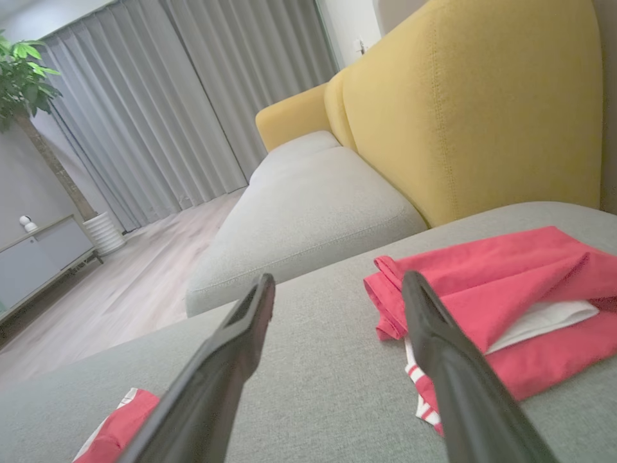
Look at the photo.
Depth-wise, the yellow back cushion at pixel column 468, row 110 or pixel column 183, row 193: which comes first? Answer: Looks like the yellow back cushion at pixel column 468, row 110.
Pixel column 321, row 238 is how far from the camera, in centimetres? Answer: I'd say 66.6cm.
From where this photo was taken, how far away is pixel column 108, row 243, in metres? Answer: Roughly 3.313m.
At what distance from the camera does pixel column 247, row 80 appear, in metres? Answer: Maybe 3.587m.
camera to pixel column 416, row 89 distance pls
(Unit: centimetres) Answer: Roughly 54.6cm from the viewpoint.
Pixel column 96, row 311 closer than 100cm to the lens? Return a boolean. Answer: False
